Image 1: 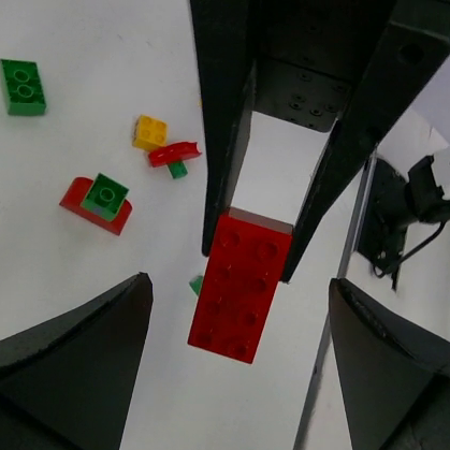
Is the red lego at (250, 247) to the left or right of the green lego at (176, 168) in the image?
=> right
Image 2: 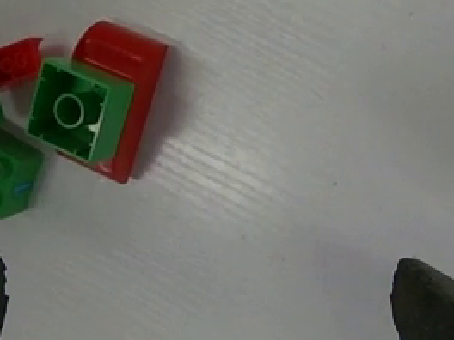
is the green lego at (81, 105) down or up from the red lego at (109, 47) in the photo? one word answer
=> down
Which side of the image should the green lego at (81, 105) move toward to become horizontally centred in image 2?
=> right
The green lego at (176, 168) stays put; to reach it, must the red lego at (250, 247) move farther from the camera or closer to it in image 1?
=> farther
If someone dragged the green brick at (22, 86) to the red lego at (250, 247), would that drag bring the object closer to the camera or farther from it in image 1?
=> closer
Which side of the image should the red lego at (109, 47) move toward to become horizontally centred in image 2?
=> right
